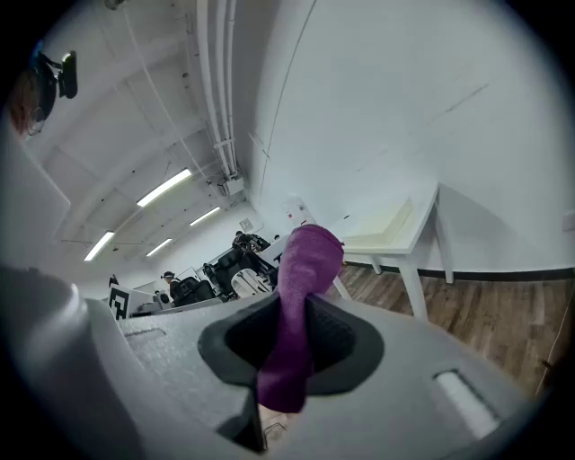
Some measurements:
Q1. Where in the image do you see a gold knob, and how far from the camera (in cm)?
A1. Can't see any gold knob.

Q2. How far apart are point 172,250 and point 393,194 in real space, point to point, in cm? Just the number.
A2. 655.6

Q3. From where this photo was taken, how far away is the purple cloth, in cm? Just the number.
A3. 10.8

